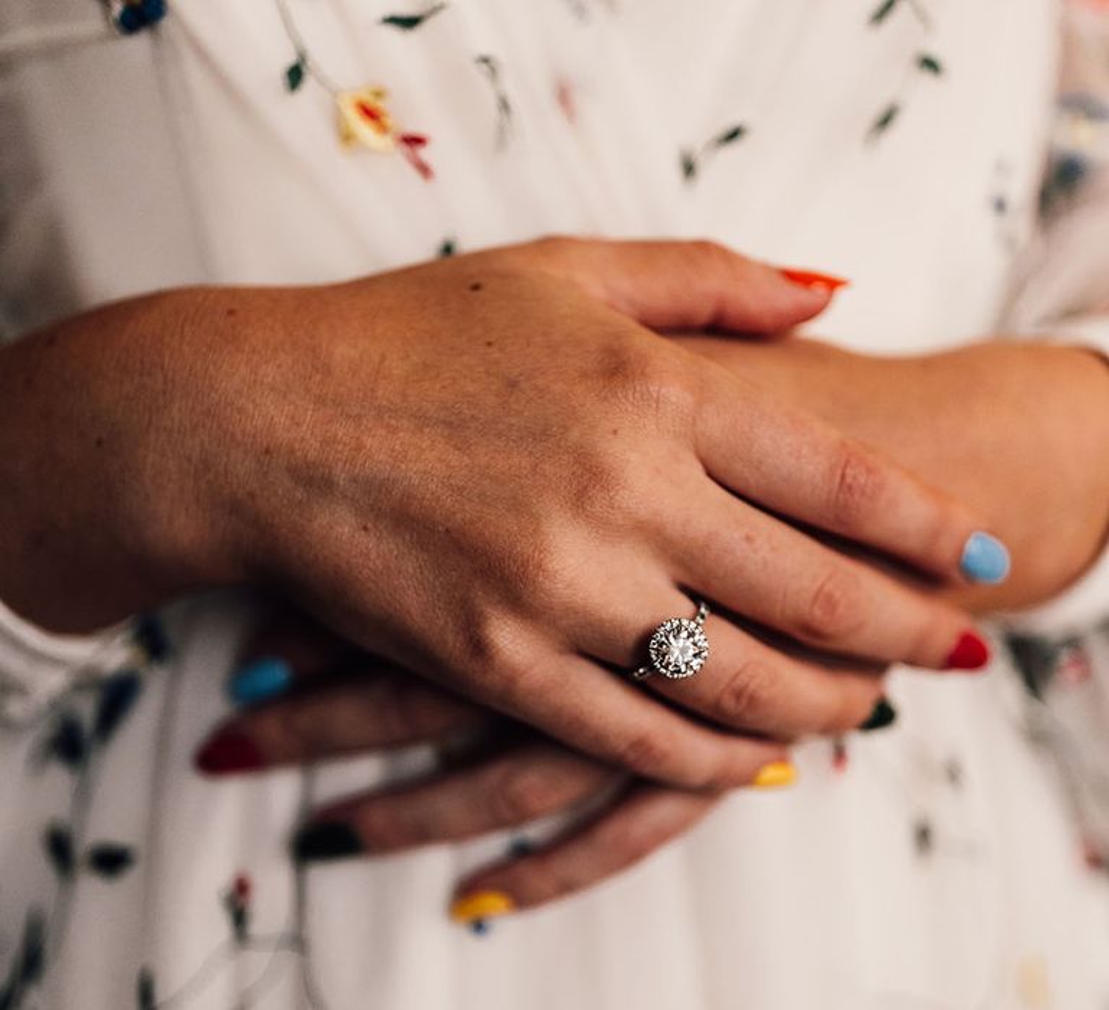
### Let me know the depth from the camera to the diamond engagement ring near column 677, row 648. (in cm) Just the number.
26.4

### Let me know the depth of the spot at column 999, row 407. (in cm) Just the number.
30.7

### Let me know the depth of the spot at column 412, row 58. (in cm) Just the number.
28.5

